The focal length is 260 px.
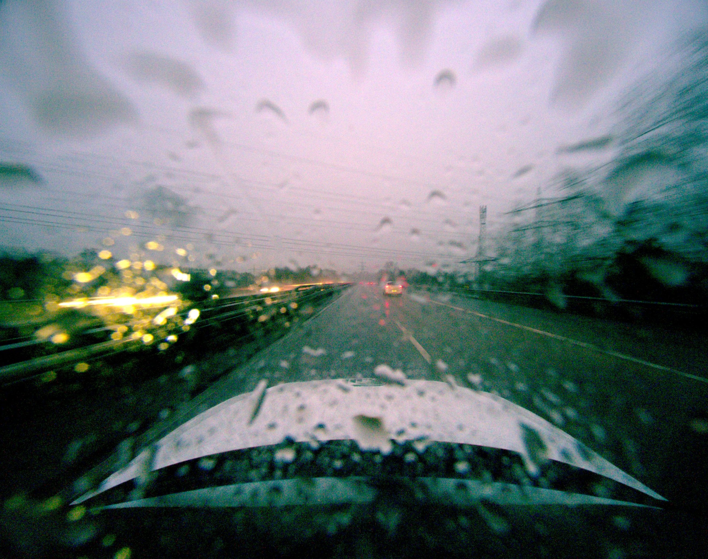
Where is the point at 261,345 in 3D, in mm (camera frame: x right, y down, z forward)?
(-2331, 1585, 6317)

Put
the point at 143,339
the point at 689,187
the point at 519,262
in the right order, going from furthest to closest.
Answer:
1. the point at 519,262
2. the point at 689,187
3. the point at 143,339

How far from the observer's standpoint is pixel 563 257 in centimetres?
2242

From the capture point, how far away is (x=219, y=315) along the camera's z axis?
20.6 feet

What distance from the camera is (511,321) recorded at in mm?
9447

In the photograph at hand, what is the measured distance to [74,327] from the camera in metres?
4.19

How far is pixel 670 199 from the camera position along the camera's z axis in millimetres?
14608

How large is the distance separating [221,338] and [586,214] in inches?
1122

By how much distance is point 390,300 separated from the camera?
82.4 feet

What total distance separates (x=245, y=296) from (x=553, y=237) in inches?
918

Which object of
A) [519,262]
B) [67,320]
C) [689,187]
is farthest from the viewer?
[519,262]

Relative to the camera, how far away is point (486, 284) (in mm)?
27192

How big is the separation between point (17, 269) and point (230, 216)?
986 inches

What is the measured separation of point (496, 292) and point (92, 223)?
20.6 metres

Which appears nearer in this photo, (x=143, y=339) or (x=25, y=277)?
(x=143, y=339)

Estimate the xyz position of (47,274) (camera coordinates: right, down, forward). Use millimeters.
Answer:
(-21213, -210, 18072)

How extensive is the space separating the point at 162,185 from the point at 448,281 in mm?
36981

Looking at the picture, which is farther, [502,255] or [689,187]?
[502,255]

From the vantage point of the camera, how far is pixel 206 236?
5012mm

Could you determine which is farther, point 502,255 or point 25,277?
point 502,255

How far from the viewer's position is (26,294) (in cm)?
1606

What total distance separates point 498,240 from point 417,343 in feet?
79.6

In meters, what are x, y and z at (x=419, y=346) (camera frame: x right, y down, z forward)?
(1.43, 1.58, 6.18)
